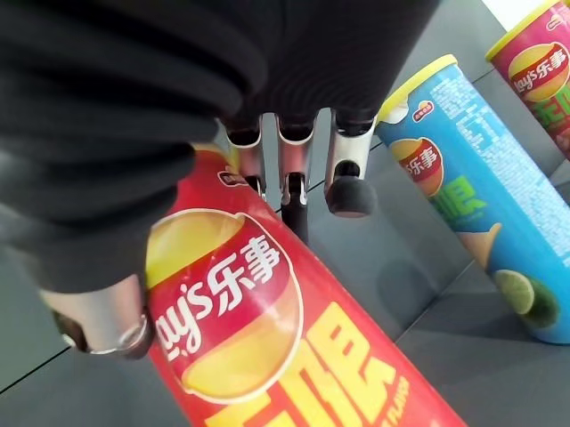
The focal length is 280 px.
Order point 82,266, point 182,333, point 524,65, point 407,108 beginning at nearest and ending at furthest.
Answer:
point 82,266 → point 182,333 → point 407,108 → point 524,65

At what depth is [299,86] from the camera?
0.075 m

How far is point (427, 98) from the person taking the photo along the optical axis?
198 millimetres

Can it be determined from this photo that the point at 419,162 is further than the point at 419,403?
Yes

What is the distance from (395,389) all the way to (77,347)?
3.82 inches

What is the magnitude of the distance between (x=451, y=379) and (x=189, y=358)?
0.751 ft

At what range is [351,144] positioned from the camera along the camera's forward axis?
0.122 metres

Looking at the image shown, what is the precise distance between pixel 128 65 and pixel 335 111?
0.278 ft

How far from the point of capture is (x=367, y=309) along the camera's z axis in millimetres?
335

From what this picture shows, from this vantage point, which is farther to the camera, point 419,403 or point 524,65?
point 524,65

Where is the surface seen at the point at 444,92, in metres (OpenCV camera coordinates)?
(0.120, -0.093, 0.194)

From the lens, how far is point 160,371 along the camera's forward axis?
0.093 metres

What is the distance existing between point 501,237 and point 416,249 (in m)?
0.165

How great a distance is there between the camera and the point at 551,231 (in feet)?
0.626

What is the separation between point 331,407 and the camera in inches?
3.28

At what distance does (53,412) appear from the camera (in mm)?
248

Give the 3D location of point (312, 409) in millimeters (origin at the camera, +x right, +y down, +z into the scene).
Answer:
(12, 53, 82)

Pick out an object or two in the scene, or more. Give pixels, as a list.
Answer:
- can (268,338)
